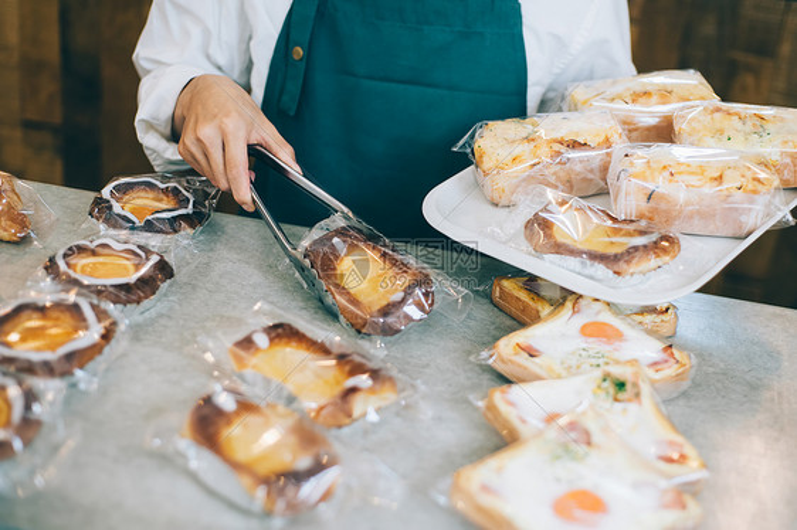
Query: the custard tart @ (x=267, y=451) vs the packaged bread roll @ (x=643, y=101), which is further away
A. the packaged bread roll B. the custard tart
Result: A
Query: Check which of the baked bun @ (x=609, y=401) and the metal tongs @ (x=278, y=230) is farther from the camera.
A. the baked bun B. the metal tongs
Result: B
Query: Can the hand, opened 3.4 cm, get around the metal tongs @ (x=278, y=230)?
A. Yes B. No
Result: B
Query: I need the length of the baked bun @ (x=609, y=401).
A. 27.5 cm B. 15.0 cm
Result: B
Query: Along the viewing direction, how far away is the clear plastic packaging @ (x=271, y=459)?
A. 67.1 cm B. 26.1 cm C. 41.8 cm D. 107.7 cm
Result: A
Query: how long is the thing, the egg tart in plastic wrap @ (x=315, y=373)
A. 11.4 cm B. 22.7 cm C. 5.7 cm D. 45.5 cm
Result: A
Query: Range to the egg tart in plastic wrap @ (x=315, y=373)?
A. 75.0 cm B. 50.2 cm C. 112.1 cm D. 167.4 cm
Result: A
